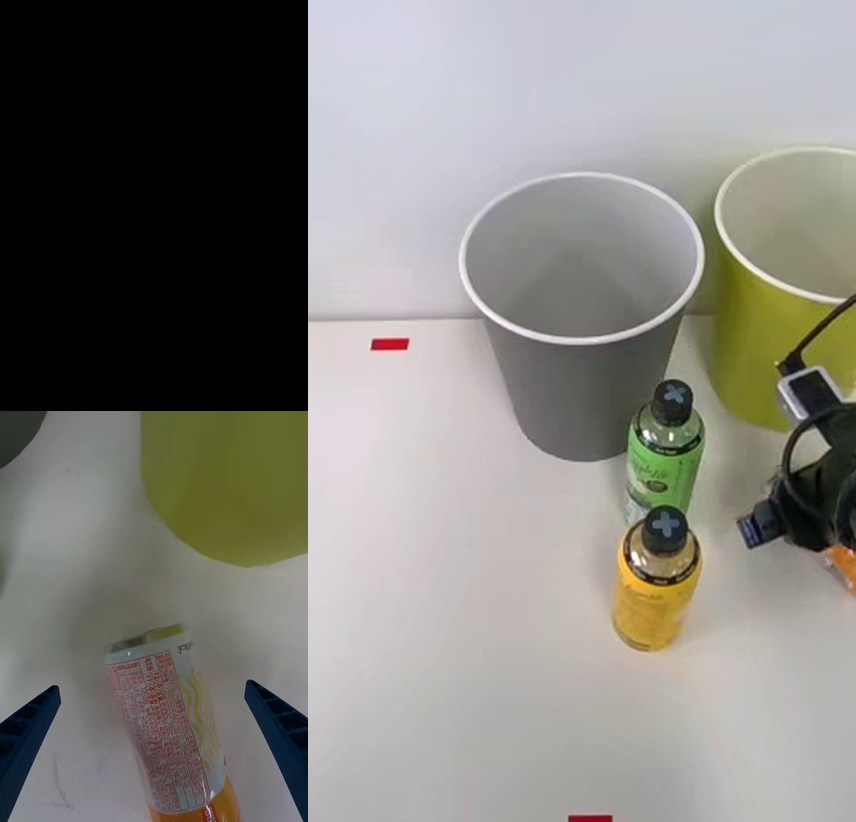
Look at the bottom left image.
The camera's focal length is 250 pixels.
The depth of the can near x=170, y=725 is 12.1 cm.
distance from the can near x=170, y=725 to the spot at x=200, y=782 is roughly 3.2 cm
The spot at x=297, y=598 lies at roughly 19.3 cm from the camera.
